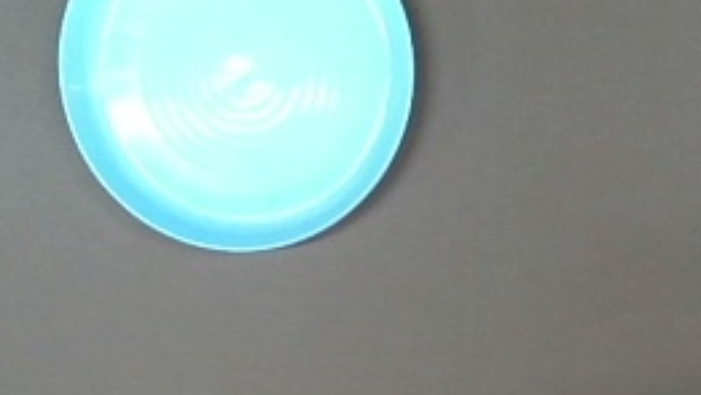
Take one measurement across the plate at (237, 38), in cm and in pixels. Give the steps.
Real span ≈ 18.4 cm
Opposite edges: (60, 67), (412, 67)
Apparent span = 412 - 60 = 352 px
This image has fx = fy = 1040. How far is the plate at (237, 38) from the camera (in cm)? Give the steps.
Depth = focal length · real span / apparent span = 1040 · 18.4 / 352 = 54.4 cm
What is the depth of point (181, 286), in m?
0.574
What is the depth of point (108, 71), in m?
0.546
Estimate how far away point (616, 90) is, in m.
0.549
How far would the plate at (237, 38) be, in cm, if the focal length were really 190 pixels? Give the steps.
Depth = focal length · real span / apparent span = 190 · 18.4 / 352 = 9.9 cm
